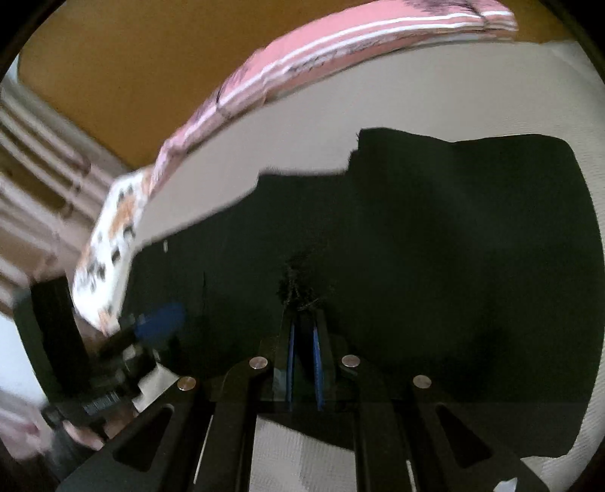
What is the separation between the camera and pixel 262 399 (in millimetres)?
65

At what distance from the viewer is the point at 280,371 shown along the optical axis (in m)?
0.075

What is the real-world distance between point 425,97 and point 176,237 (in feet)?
1.240

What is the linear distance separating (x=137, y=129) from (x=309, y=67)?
2.651 feet

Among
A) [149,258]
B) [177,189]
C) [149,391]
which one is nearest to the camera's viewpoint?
[149,391]

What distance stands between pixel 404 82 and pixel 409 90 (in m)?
0.028

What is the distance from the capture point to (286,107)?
35.7cm

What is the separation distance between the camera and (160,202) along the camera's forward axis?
557 millimetres

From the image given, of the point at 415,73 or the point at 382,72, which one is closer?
the point at 415,73

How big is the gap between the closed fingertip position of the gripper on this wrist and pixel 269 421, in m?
0.100

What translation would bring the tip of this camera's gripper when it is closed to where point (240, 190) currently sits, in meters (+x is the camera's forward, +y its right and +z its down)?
(0.181, -0.086, -0.129)

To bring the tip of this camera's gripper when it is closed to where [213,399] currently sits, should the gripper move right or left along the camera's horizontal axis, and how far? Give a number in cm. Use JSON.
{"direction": "left", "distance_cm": 2.9}

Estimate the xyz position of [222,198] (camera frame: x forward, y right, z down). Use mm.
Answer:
(333, -119, -90)

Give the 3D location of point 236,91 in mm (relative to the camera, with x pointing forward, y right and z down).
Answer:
(391, -136, -351)

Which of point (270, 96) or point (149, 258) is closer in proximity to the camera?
point (149, 258)

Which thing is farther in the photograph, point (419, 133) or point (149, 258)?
point (149, 258)

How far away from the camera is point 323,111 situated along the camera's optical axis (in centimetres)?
28.7

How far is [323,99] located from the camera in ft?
0.994

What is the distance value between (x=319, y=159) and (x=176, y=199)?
38.9 cm

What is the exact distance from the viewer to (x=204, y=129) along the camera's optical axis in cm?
48.2

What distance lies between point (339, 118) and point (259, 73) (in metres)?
0.244

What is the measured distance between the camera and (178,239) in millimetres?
299

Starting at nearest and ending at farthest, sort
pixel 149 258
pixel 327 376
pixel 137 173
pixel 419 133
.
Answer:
pixel 327 376
pixel 419 133
pixel 149 258
pixel 137 173

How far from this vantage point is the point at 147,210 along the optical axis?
626 mm

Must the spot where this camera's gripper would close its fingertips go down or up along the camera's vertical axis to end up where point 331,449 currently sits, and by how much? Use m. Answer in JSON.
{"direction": "down", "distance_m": 0.093}

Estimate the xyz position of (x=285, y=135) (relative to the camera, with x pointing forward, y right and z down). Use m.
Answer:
(0.310, -0.023, -0.179)

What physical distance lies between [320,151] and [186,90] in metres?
0.650
